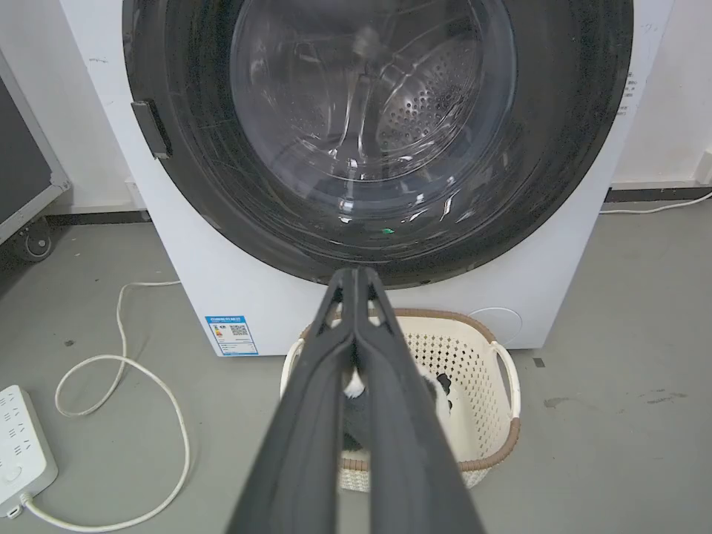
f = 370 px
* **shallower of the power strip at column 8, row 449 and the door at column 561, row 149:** door
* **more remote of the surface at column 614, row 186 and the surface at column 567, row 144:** surface at column 614, row 186
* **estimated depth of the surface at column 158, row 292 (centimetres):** 90.6
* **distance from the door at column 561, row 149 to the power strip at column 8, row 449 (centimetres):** 92.7
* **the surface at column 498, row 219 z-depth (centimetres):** 42.7
